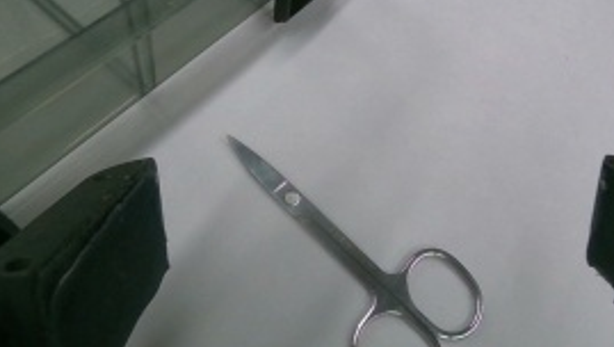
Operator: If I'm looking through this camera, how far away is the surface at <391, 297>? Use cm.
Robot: around 13.5 centimeters
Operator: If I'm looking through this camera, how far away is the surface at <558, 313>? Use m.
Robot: around 0.146 meters
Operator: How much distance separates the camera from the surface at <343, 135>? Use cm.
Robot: around 15.2 centimeters
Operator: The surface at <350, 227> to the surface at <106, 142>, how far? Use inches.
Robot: around 2.8 inches
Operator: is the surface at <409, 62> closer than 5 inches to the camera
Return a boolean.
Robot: false
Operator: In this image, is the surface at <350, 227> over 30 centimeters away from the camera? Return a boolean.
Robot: false
